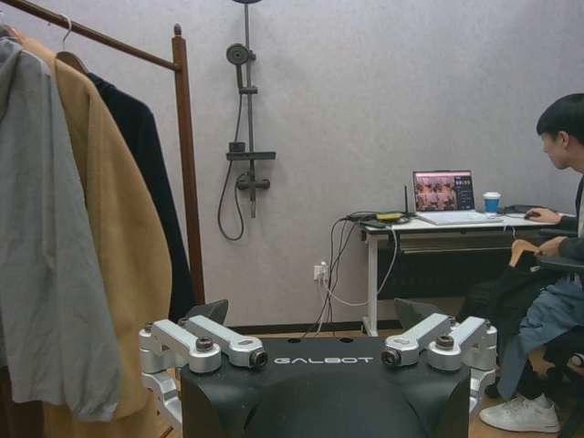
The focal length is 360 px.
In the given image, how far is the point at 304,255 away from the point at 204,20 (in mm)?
1447

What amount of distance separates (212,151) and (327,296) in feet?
3.645

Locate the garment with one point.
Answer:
(147, 168)

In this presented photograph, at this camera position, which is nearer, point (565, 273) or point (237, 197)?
point (565, 273)

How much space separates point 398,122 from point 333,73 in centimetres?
47.1

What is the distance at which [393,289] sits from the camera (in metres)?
2.036

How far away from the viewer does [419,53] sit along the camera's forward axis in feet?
6.700

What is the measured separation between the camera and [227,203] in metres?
2.131

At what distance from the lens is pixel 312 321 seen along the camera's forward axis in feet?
7.418

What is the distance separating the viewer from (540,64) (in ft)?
6.799

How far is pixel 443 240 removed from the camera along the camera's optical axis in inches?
68.87

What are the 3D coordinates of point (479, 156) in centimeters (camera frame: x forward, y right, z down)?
(214.2, 110.7, -40.6)

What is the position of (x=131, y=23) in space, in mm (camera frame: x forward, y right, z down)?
(1966, -900, -1112)

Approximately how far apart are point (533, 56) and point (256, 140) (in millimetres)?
1673

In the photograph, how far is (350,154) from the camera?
2.116 m

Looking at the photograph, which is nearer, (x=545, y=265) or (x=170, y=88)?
(x=545, y=265)

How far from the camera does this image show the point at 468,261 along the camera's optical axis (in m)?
2.016
